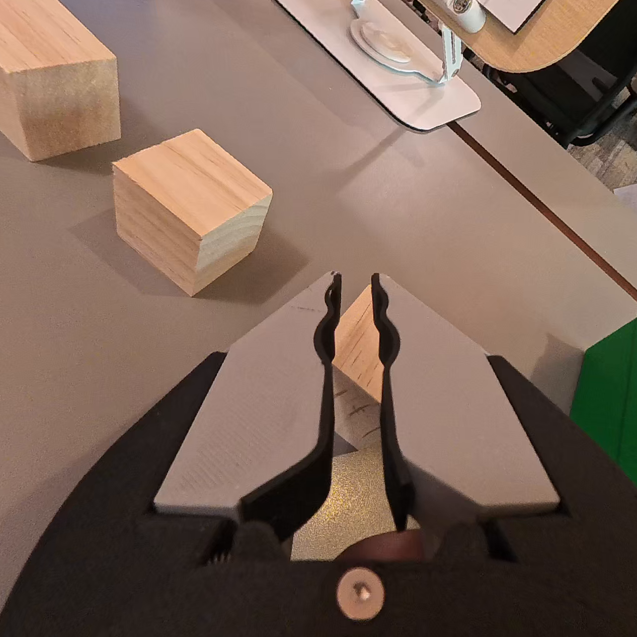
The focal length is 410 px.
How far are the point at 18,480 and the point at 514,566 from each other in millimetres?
176

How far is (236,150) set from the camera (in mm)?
287

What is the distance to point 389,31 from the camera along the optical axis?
1.485 feet

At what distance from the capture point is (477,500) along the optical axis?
62mm

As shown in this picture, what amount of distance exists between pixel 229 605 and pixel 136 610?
0.036 ft

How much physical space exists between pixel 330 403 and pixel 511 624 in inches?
1.80

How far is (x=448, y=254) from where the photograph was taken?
31.1 centimetres

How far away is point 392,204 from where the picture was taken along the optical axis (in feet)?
1.04

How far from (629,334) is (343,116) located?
0.29 metres

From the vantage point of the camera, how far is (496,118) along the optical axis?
0.46m

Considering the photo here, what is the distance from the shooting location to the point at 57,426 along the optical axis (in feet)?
0.57

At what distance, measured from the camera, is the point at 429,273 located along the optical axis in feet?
0.96

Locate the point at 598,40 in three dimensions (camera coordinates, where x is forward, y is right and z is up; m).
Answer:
(1.280, 0.969, 0.960)

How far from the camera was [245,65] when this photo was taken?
34.0cm

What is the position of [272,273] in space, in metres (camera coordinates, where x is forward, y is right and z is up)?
(0.246, -0.024, 0.028)

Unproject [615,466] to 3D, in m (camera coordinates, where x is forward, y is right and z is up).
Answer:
(0.065, 0.052, -0.025)
